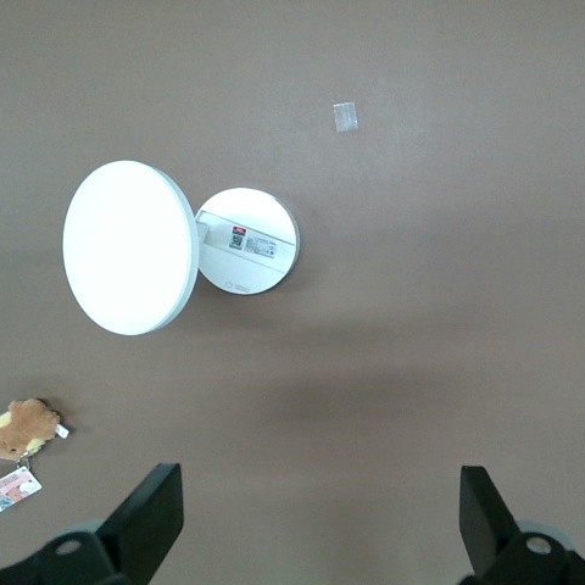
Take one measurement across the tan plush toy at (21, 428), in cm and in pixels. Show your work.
Real size ~ 5.7 cm
Edges: (6, 412), (39, 448)
Apparent size = sqrt((39 - 6)**2 + (448 - 412)**2) = 49 px
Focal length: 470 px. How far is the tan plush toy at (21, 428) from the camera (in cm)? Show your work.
Distance = focal length * real size / apparent size = 470 * 5.7 / 49 = 54.7 cm
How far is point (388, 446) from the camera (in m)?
0.594
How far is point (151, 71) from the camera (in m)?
0.519
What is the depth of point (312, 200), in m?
0.543
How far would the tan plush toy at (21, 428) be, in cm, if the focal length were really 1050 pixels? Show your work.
Distance = focal length * real size / apparent size = 1050 * 5.7 / 49 = 122.1 cm
